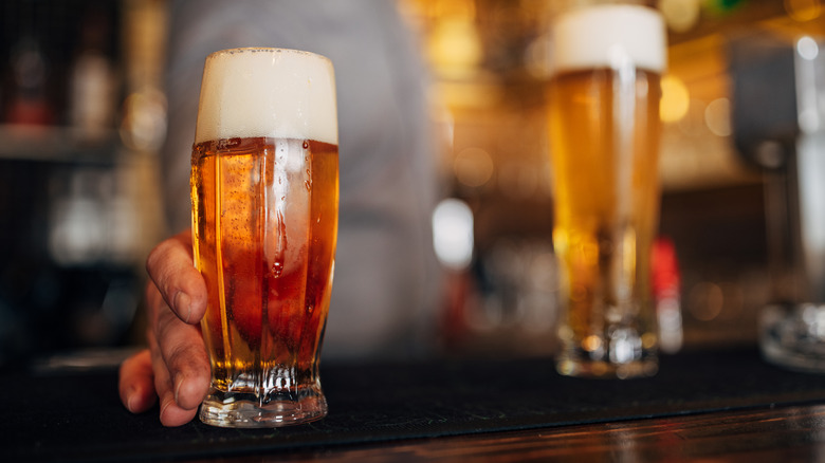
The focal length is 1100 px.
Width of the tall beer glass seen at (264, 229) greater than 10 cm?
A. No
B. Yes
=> A
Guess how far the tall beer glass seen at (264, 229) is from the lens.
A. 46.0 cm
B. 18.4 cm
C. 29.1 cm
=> A
